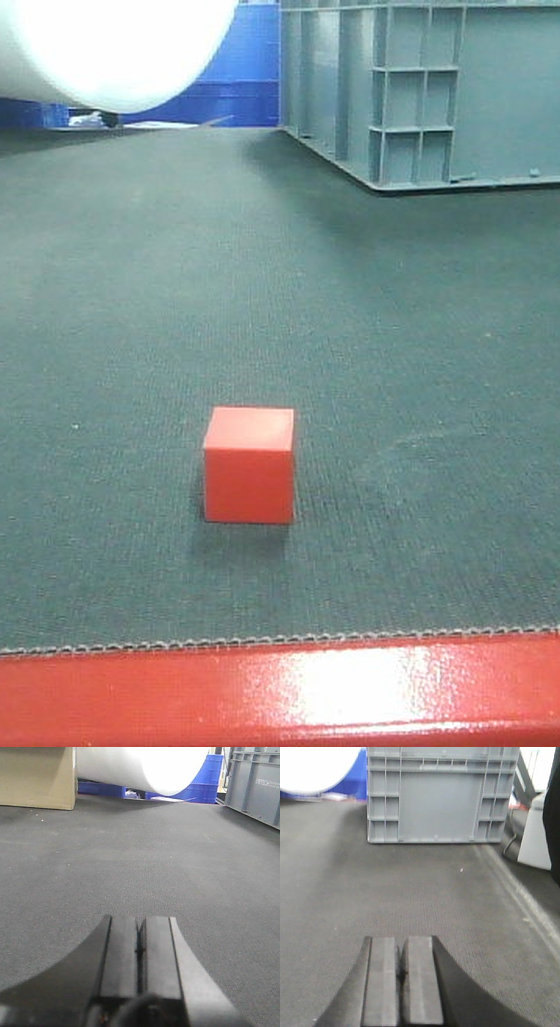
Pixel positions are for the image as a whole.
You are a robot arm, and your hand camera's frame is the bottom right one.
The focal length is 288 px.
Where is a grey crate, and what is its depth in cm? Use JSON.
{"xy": [441, 794], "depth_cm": 77.2}
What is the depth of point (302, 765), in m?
1.15
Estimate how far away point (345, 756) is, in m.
1.26
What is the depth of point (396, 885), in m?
0.59
